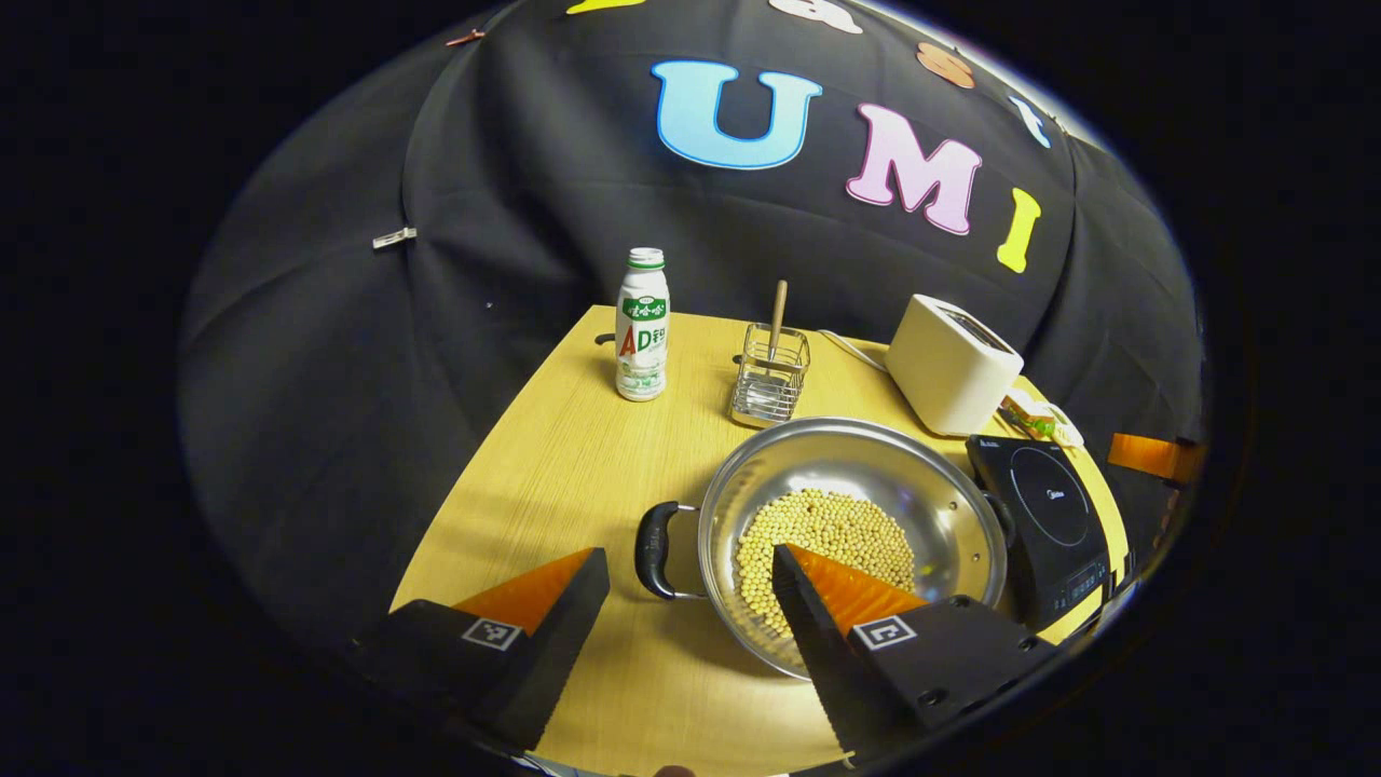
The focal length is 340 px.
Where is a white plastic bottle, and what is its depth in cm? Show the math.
Location: (644, 300)
Endpoints: (615, 323), (667, 325)
Size in the image = √((667 - 615)² + (325 - 323)²) = 52 px
Actual size ≈ 5.8 cm
Depth = focal length · actual size / size in the image = 340 · 5.8 / 52 = 37.9 cm
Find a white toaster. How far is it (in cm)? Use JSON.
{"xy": [952, 363], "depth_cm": 38.4}
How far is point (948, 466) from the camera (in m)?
0.269
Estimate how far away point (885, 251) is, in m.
0.588
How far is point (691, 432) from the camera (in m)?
0.393
